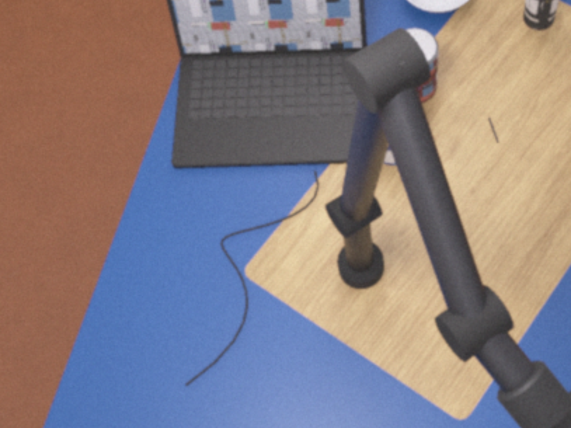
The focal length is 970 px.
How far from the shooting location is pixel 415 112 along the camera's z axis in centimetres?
82.0

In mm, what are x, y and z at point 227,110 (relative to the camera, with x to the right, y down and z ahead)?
(-90, -165, 1557)

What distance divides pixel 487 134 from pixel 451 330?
679mm

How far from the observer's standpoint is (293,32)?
1.559 metres

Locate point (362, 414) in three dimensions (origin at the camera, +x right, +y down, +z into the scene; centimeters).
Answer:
(10.6, 27.6, 132.9)

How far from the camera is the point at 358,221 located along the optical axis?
4.019ft

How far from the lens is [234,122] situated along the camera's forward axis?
1.546 m

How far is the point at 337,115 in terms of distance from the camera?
1530mm

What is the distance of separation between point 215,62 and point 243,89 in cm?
7.3

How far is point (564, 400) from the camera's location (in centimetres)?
89.1

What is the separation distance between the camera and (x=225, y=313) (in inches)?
55.92

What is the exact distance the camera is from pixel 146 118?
2.544m

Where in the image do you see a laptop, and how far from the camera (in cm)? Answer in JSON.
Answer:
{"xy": [264, 56], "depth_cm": 159.5}
